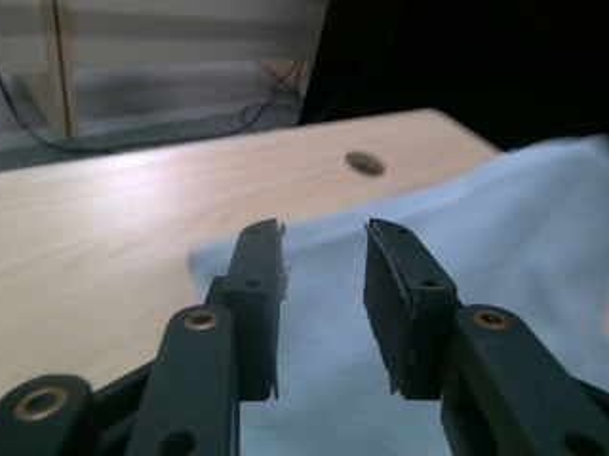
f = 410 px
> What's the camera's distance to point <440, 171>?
The depth is 52.3 cm.
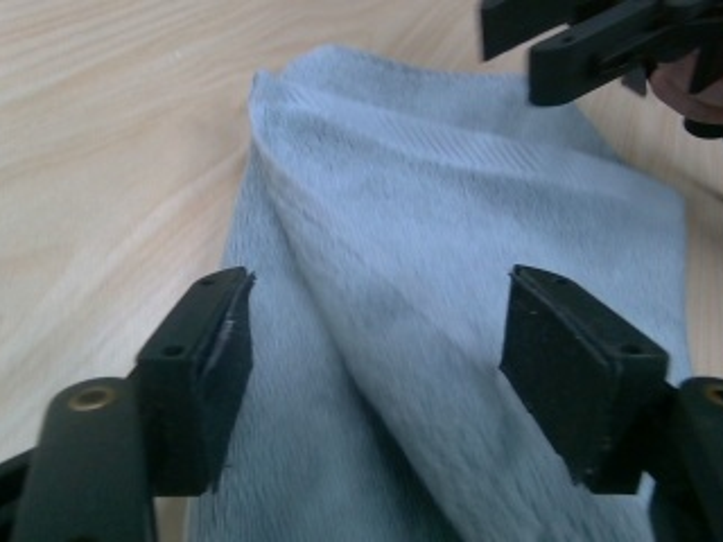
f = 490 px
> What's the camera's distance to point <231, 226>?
The depth is 16.0 cm.
